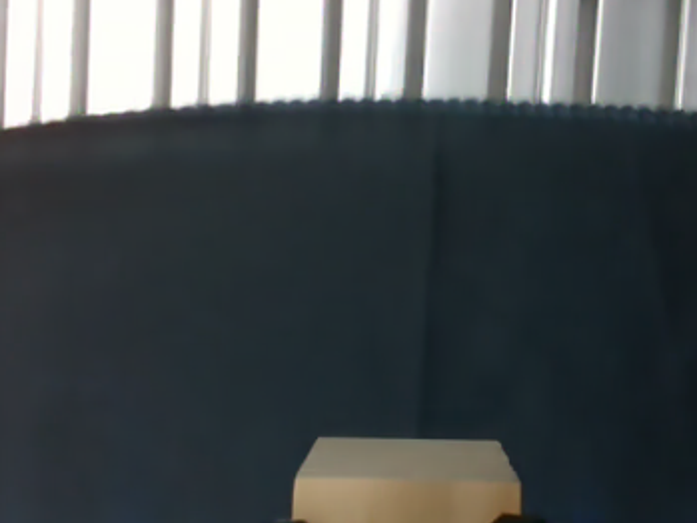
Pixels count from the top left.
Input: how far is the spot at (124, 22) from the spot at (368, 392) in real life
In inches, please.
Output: About 8.1 in apart.
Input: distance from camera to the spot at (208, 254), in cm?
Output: I'd estimate 43.1 cm.
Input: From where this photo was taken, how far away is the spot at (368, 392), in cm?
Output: It's about 42.7 cm away.
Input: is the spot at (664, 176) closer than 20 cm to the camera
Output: no
